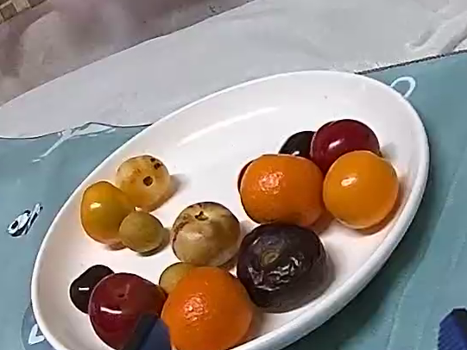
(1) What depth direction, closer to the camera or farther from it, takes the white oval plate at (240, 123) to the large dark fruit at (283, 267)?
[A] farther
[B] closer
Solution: [B]
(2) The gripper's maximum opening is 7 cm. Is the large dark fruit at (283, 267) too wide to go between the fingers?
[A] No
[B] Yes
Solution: [A]
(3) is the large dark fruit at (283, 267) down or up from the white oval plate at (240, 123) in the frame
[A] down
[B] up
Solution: [A]
